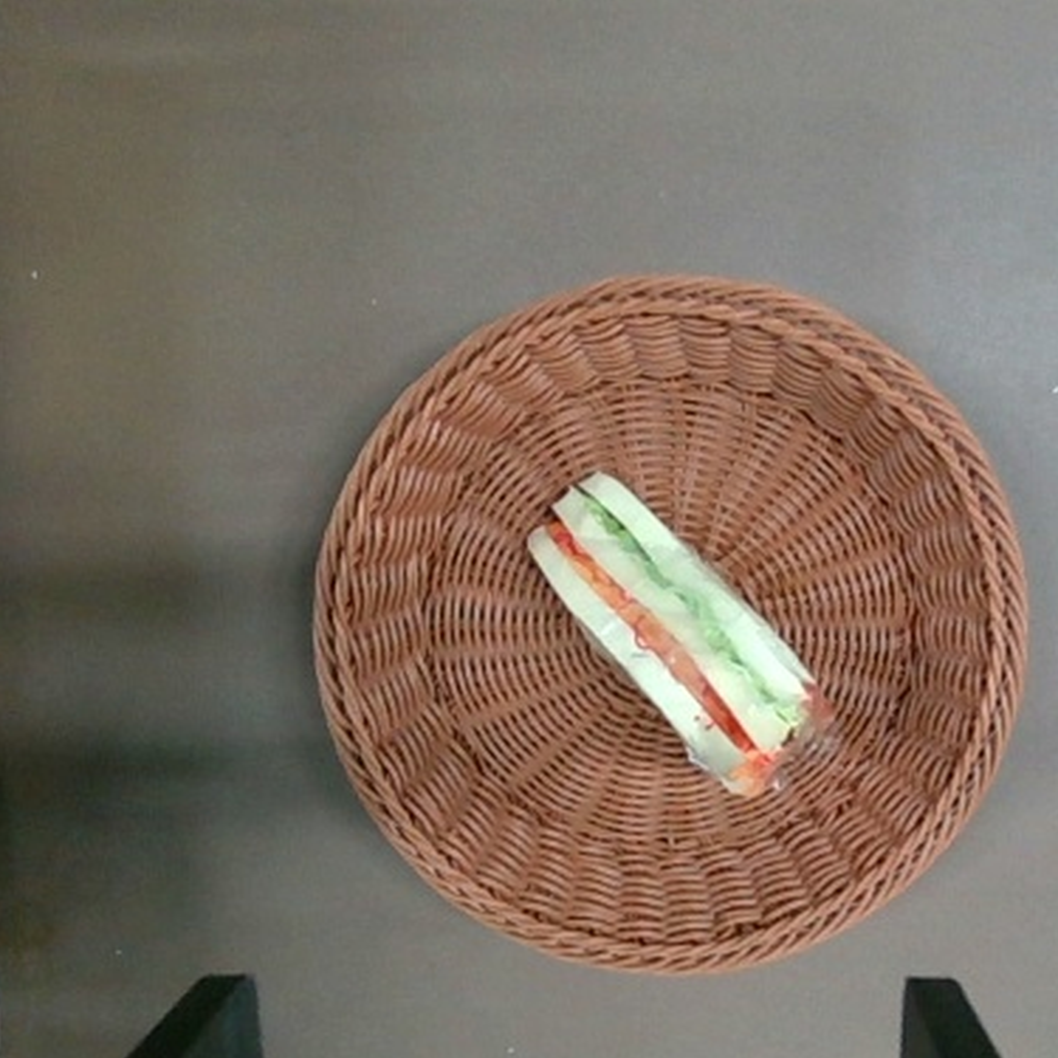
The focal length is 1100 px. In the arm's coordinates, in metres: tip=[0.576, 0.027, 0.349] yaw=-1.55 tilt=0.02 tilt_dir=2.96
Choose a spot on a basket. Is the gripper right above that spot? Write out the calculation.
Basket: pixel (438, 797)
Where the gripper would land: (636, 662)
Error right in the image ≈ -0.089 m
Error up in the image ≈ -0.070 m
Image right, in the arm's axes = (cos(yaw), sin(yaw)) = (cos(-1.55), sin(-1.55)) = (0.021, -1.000)
Image up, in the arm's axes = (-sin(yaw), cos(yaw)) = (1.000, 0.021)
Move = error right · image right + error up · image up = -0.089 · (0.021, -1.000) + (-0.070) · (1.000, 0.021) = (-0.072, 0.088) m
New position = tip + move = (0.576, 0.027) + (-0.072, 0.088) = (0.504, 0.115) m
Distance to move = √((-0.072)² + 0.088²) = 0.114 m
Lined up (within 0.02 m)? 0.114 ≥ 0.02, so no
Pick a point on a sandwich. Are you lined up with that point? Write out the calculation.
Sandwich: pixel (675, 636)
Where the gripper would land: (636, 662)
Error right in the image ≈ 0.015 m
Error up in the image ≈ 0.010 m
Image right, in the arm's axes = (cos(yaw), sin(yaw)) = (cos(-1.55), sin(-1.55)) = (0.021, -1.000)
Image up, in the arm's axes = (-sin(yaw), cos(yaw)) = (1.000, 0.021)
Move = error right · image right + error up · image up = 0.015 · (0.021, -1.000) + 0.010 · (1.000, 0.021) = (0.010, -0.015) m
New position = tip + move = (0.576, 0.027) + (0.010, -0.015) = (0.586, 0.012) m
Distance to move = √(0.010² + (-0.015)²) = 0.018 m
Lined up (within 0.02 m)? 0.018 < 0.02, so yes
